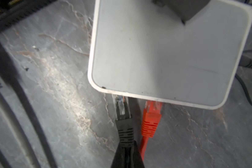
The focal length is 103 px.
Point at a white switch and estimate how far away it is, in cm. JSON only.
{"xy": [168, 55], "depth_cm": 7.4}
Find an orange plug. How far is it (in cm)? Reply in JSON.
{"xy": [151, 120], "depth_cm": 8.6}
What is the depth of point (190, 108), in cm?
10.2
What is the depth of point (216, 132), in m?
0.110
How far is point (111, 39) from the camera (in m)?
0.069
